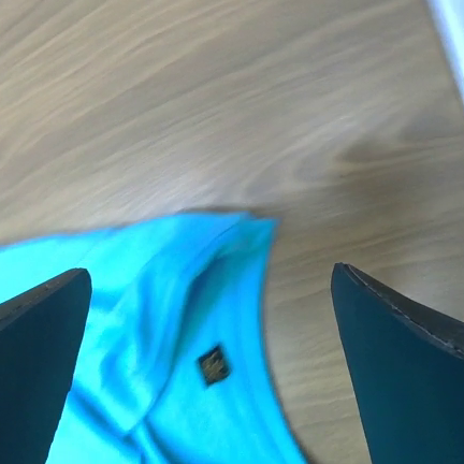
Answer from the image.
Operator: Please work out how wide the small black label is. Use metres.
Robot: Around 0.015 metres.
